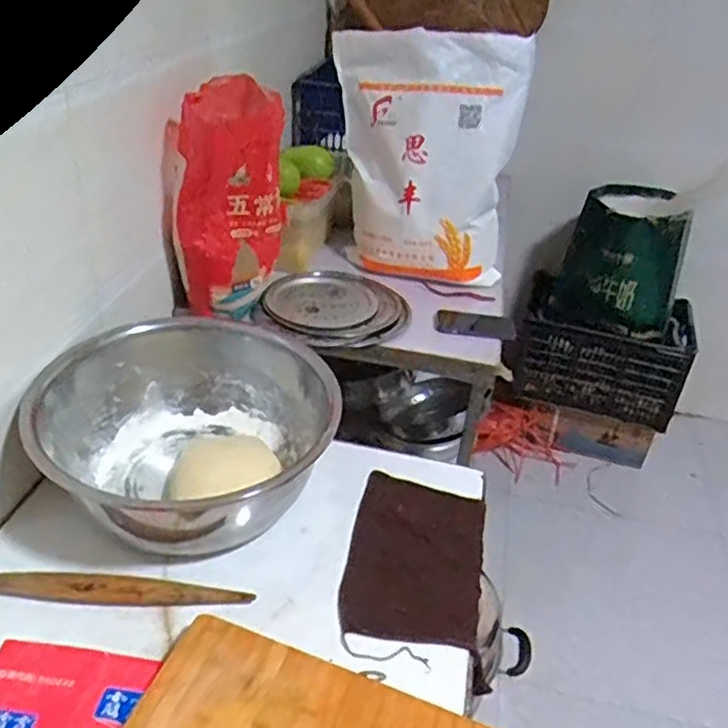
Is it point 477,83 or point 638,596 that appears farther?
point 638,596

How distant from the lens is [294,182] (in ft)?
4.70

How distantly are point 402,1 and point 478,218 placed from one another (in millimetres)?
1116

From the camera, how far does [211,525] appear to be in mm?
844

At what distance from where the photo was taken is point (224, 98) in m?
1.15

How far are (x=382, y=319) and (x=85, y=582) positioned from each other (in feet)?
2.41

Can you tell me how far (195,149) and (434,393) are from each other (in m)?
0.82

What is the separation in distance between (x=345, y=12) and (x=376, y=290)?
113.0 centimetres

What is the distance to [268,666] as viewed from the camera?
71.8 cm

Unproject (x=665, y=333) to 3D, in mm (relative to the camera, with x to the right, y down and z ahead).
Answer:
(928, -95, 2117)

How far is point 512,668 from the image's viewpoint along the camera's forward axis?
4.411ft

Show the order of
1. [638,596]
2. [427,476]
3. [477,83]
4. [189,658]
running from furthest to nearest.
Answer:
[638,596] > [477,83] > [427,476] > [189,658]

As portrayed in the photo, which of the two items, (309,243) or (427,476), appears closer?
(427,476)

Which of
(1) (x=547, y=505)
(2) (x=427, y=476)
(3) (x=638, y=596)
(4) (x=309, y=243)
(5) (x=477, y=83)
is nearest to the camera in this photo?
(2) (x=427, y=476)

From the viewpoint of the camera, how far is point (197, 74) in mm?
1228

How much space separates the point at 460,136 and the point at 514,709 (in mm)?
1223

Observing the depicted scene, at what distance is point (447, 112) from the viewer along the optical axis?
4.429 feet

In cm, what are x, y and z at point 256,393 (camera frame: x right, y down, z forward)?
(-16.9, 4.7, 108.7)

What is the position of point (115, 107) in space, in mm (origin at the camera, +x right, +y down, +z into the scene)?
(-439, -454, 1216)

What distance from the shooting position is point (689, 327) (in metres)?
2.19

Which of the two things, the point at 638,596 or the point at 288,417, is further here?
the point at 638,596

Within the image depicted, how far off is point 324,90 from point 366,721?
5.435ft

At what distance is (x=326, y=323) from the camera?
1290mm
